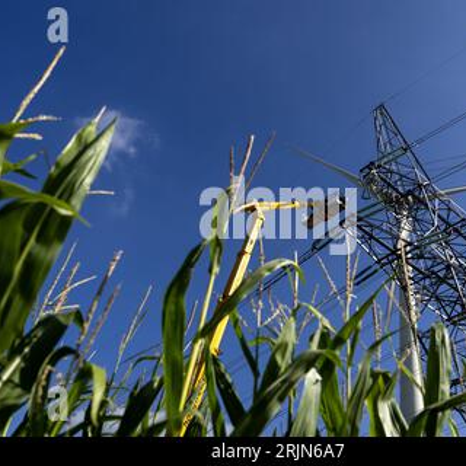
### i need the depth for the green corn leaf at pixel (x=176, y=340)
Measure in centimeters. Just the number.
183.5

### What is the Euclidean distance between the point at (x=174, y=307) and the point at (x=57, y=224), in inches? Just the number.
15.0

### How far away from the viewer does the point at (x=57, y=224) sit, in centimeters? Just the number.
162.8

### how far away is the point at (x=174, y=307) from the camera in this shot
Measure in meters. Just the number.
1.812

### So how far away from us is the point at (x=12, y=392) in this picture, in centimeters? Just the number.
169.6

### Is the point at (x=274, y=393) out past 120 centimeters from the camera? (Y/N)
Y

